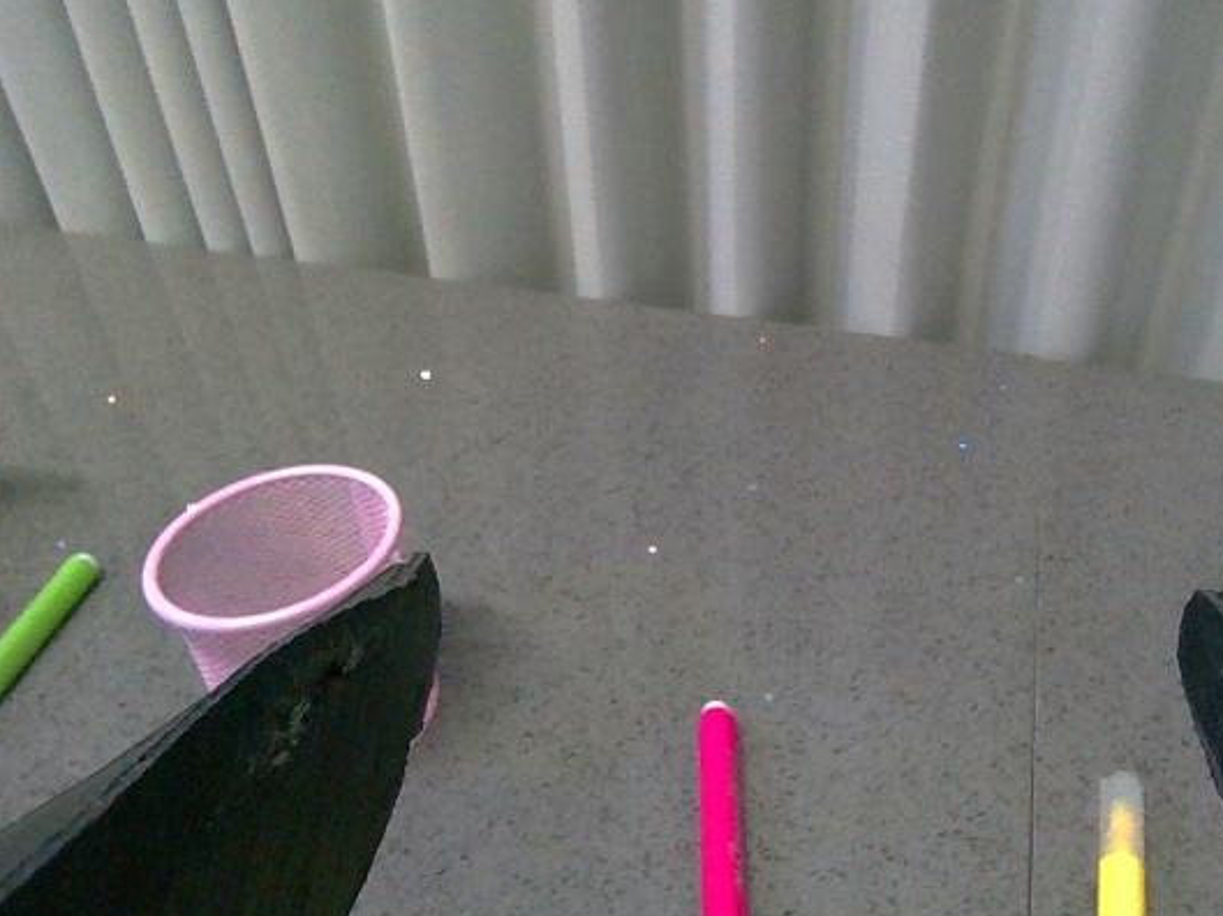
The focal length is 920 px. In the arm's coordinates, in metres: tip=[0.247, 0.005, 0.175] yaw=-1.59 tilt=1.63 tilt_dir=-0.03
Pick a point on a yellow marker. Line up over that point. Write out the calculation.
Yellow marker: at (1122, 863)
Spot straight below the gripper: below the picture
Error right in the picture ~ 0.120 m
Error up in the picture ~ 0.134 m
Picture right, in the arm's axes = (cos(yaw), sin(yaw)) = (cos(-1.59), sin(-1.59)) = (-0.019, -1.000)
Picture up, in the arm's axes = (-sin(yaw), cos(yaw)) = (1.000, -0.019)
Move = error right * picture right + error up * picture up = 0.120 * (-0.019, -1.000) + 0.134 * (1.000, -0.019) = (0.132, -0.123) m
Target = tip + move = (0.247, 0.005) + (0.132, -0.123) = (0.379, -0.118) m
Distance to move = sqrt(0.132**2 + (-0.123)**2) = 0.180 m
Lined up before moving (within 0.02 m)? 0.180 >= 0.02, so no
